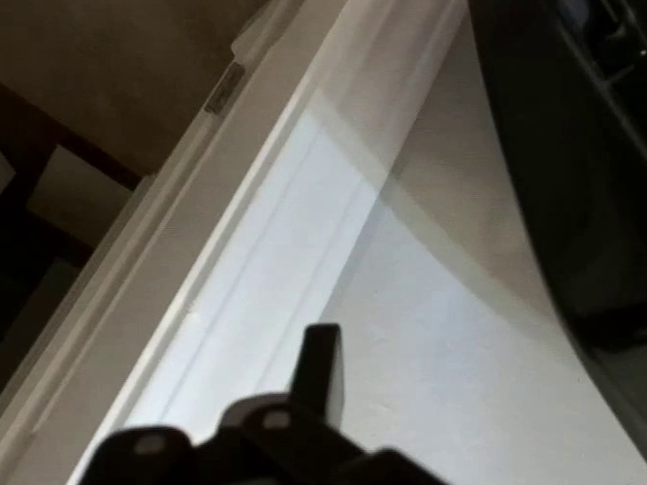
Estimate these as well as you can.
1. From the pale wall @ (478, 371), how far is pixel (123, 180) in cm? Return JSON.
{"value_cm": 165.2}
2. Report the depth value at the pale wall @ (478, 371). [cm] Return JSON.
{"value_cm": 39.5}
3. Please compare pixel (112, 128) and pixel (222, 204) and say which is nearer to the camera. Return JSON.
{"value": "pixel (222, 204)"}
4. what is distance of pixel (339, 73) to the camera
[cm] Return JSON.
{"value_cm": 36.3}
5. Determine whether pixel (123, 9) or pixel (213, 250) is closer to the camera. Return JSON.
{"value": "pixel (213, 250)"}
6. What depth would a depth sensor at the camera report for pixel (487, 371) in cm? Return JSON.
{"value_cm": 39.9}
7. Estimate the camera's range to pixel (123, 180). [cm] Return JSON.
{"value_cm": 191.9}
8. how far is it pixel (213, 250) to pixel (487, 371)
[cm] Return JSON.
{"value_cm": 17.7}
